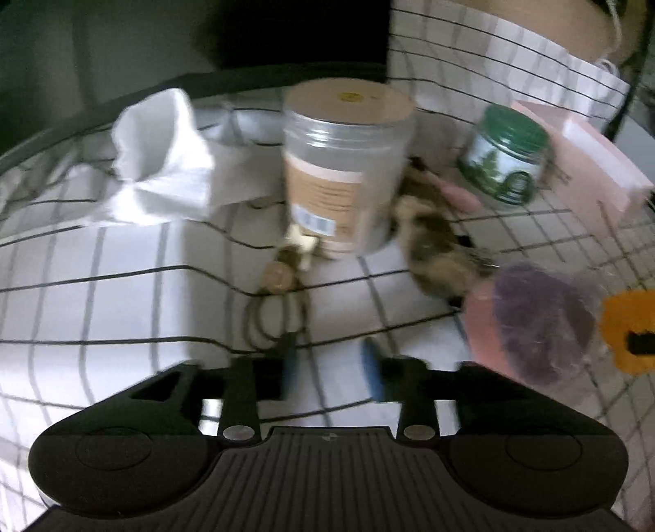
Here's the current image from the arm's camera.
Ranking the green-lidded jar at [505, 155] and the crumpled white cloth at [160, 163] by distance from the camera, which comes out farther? the green-lidded jar
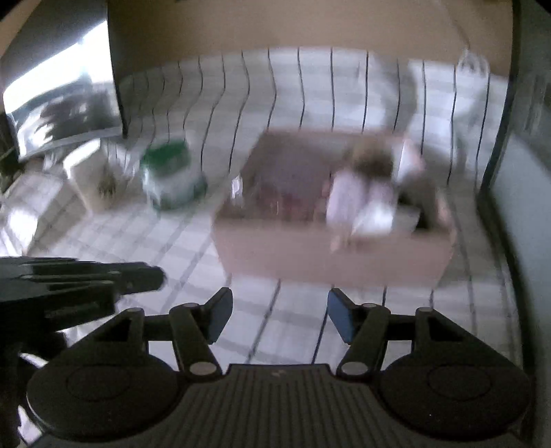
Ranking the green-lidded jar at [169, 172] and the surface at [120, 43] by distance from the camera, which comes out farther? the surface at [120, 43]
